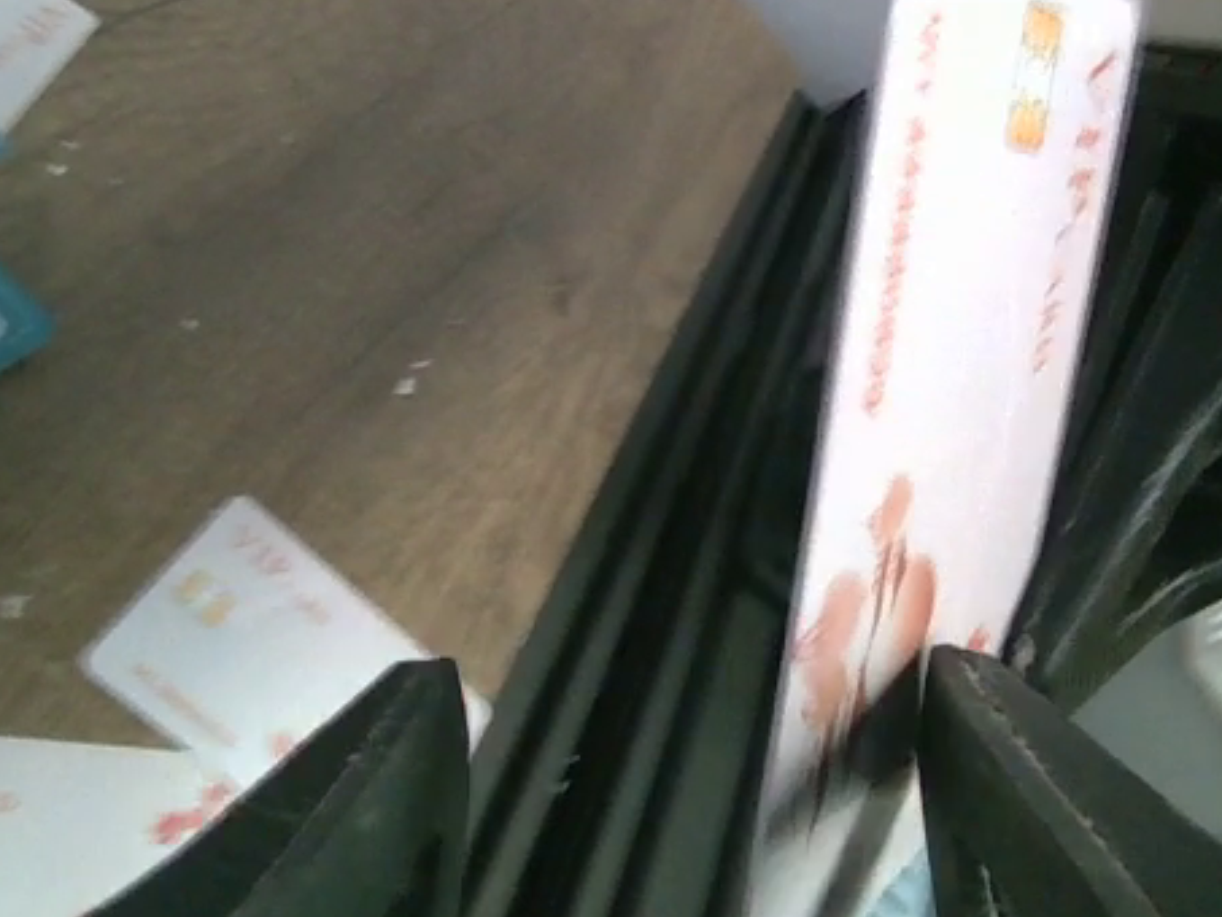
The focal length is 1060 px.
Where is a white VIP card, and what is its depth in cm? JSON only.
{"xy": [249, 643], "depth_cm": 24.0}
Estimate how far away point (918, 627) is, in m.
0.09
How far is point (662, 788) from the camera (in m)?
0.30
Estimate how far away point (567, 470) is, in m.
0.34
